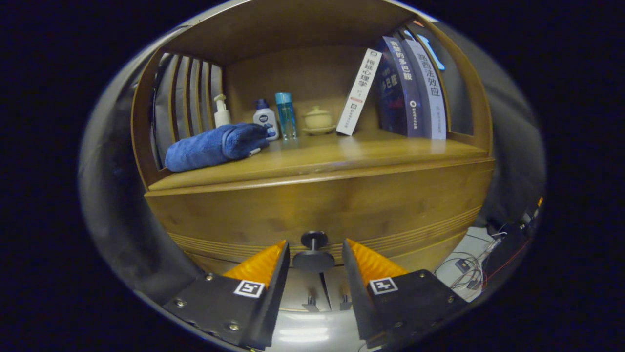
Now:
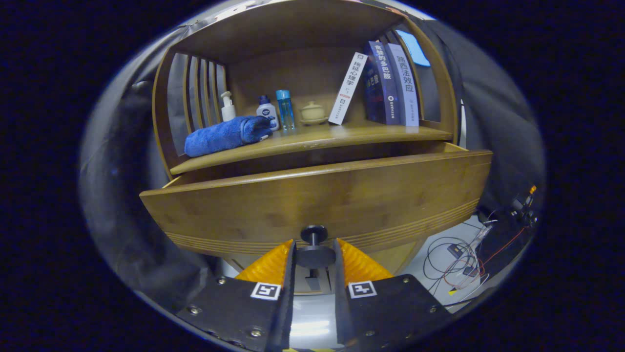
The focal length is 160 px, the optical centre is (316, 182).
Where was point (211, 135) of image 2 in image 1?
[189, 148]
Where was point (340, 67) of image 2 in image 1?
[350, 67]
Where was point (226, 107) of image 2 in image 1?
[220, 112]
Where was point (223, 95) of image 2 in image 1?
[217, 98]
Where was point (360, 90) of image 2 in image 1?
[373, 93]
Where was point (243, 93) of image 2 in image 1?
[241, 96]
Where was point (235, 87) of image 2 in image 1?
[232, 89]
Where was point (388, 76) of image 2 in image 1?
[409, 76]
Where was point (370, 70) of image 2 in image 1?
[386, 70]
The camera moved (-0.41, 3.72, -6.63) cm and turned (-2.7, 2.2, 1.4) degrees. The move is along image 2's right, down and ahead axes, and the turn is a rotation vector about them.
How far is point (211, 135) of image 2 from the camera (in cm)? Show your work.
In image 1: (189, 148)
Lens distortion: too large to triangulate
Estimated depth ≈ 23.6 cm
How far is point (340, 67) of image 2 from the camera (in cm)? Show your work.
In image 1: (350, 67)
Lens distortion: too large to triangulate
Estimated depth ≈ 41.1 cm
